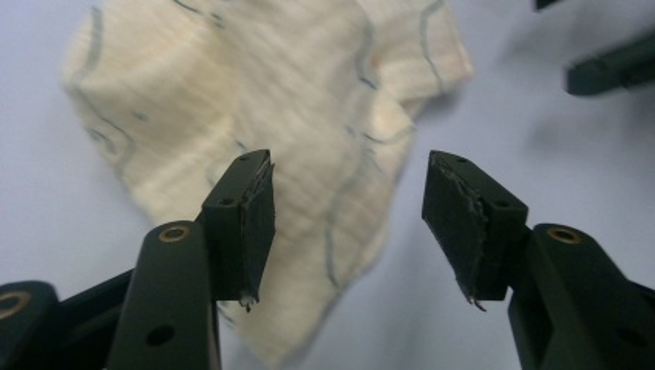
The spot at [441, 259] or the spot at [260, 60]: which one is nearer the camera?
The spot at [260, 60] is in front.

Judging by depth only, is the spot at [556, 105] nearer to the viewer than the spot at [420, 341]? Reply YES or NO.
NO

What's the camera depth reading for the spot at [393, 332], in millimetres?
The depth is 141 mm.

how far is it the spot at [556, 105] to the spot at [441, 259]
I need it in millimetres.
I get 118 mm.

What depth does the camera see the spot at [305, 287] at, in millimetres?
Depth: 134 mm.

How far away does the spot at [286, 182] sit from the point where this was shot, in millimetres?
Close to 124 mm.

